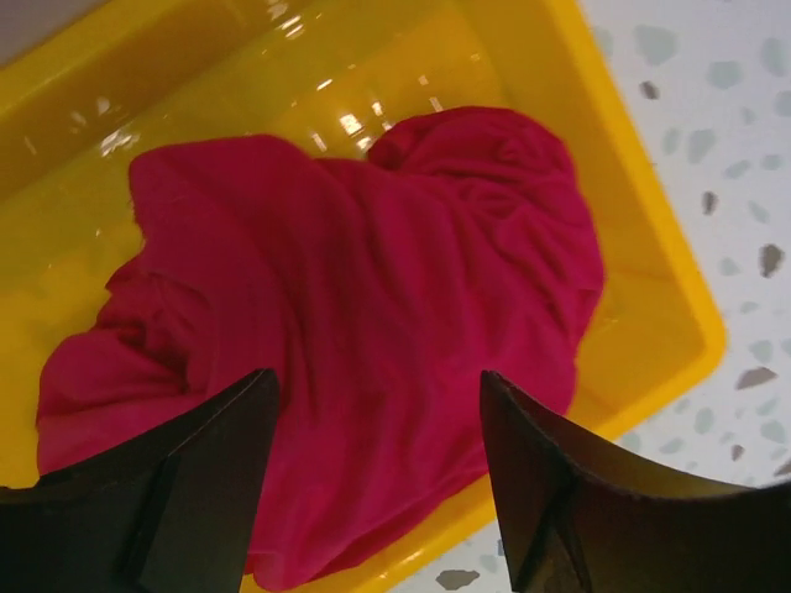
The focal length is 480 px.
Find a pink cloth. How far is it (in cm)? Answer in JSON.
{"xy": [435, 262], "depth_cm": 18.0}
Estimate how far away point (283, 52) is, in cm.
21.4
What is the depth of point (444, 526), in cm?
21.2
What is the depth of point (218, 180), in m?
0.18
